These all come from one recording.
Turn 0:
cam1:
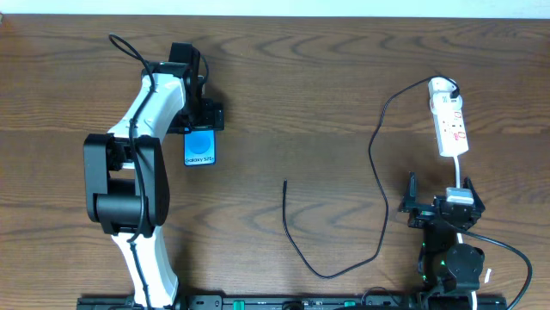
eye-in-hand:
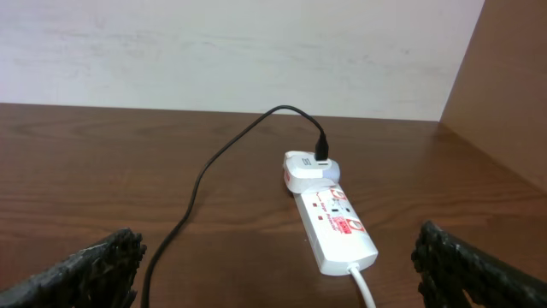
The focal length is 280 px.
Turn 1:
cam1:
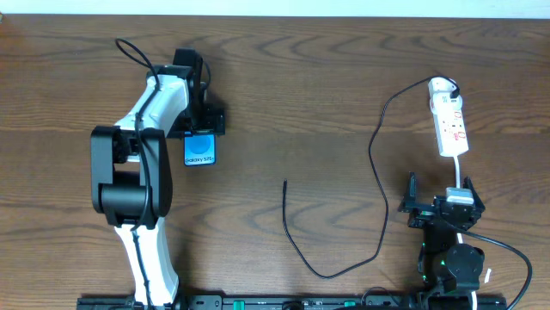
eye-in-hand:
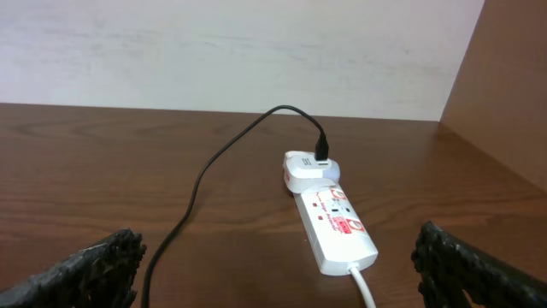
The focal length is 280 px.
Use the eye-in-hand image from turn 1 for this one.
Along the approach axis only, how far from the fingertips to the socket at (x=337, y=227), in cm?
17.0 cm
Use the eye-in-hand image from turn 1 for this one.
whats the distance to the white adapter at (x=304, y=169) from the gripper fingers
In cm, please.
25.6 cm
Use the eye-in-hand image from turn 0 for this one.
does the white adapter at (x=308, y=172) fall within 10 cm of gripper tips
no
